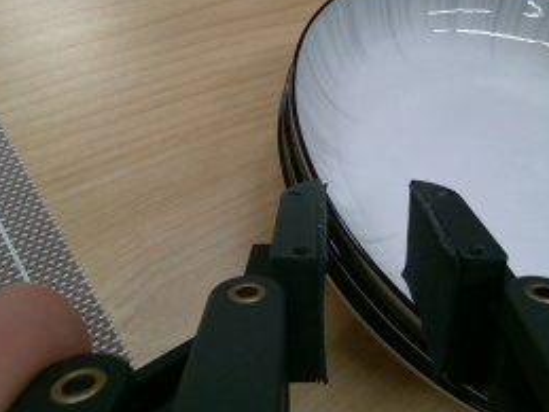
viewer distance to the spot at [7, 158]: 6.0in
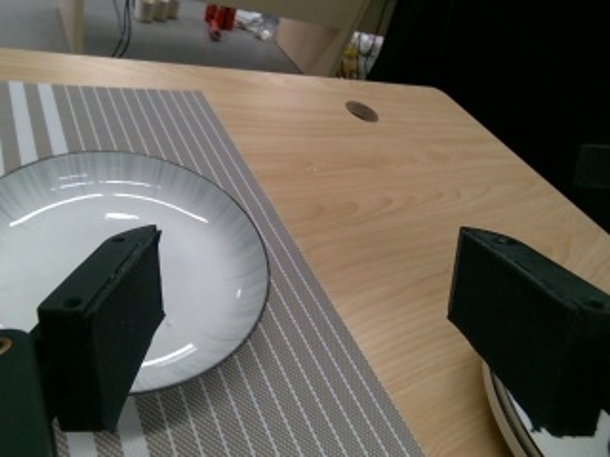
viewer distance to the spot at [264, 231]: 13.2in
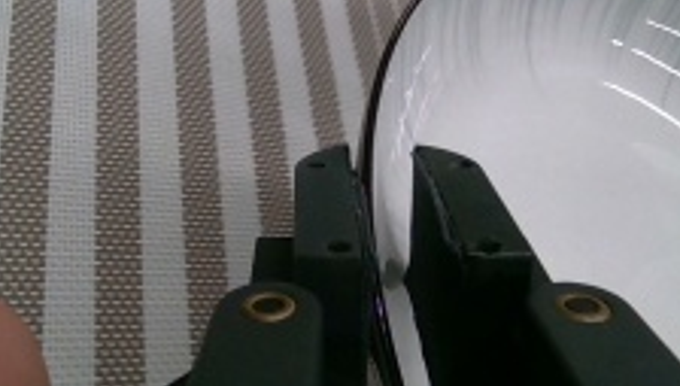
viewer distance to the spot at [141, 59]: 7.4in
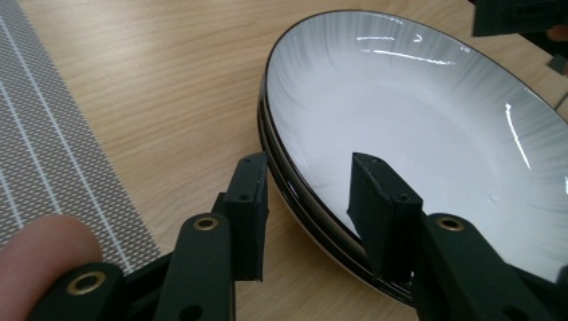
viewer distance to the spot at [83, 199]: 4.9in
